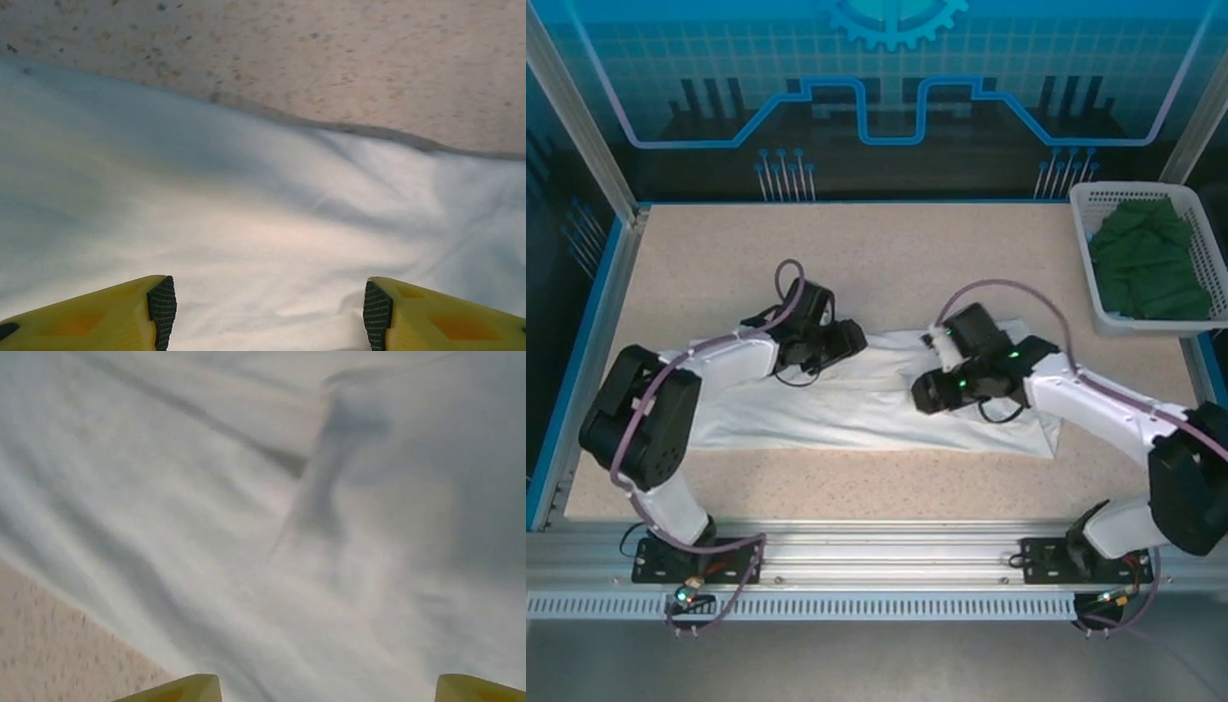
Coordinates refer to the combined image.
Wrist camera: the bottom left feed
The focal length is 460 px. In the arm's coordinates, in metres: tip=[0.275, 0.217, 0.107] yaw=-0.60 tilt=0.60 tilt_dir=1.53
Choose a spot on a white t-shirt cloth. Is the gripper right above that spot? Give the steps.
White t-shirt cloth: at (413, 497)
Where the gripper would land: (409, 621)
Error right in the image ~ 0.003 m
Error up in the image ~ 0.048 m
Image right, in the arm's axes = (cos(yaw), sin(yaw)) = (cos(-0.60), sin(-0.60)) = (0.825, -0.565)
Image up, in the arm's axes = (-sin(yaw), cos(yaw)) = (0.565, 0.825)
Move = error right * image right + error up * image up = 0.003 * (0.825, -0.565) + 0.048 * (0.565, 0.825) = (0.030, 0.038) m
Goal = tip + move = (0.275, 0.217) + (0.030, 0.038) = (0.305, 0.255) m
Length of the move = sqrt(0.030**2 + 0.038**2) = 0.048 m
Lined up (within 0.02 m)? 0.048 >= 0.02, so no
